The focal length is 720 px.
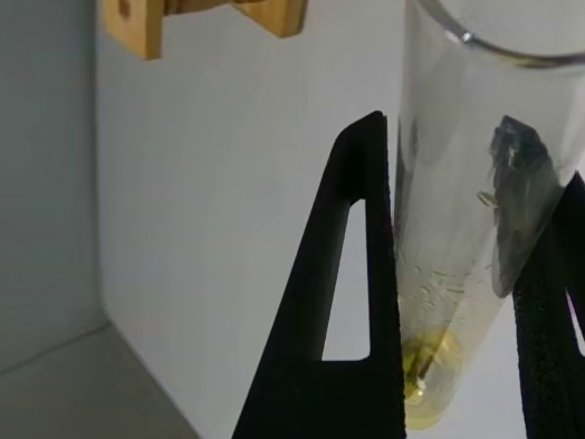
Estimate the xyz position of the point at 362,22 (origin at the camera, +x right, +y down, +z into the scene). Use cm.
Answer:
(3.2, -9.0, 32.2)

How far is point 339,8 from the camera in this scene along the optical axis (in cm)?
33.0

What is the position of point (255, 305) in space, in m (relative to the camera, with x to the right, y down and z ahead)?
(-0.023, 0.056, 0.490)

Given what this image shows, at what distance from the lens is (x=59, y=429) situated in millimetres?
805

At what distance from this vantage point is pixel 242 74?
1.349ft

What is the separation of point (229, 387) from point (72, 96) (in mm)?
254

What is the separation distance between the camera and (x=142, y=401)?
867mm

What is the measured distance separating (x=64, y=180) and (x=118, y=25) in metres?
0.33

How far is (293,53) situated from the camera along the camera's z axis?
369 millimetres

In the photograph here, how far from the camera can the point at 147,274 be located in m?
0.62

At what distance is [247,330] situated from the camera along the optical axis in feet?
1.67

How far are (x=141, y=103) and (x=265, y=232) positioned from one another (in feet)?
0.49

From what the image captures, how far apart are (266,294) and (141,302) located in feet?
0.70

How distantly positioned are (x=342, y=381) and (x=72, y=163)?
0.57 meters

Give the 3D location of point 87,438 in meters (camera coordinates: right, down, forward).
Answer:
(-0.221, 0.239, 0.847)

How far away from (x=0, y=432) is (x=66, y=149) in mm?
314

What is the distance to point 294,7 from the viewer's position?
0.34 m

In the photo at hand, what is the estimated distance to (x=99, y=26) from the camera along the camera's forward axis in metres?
0.54
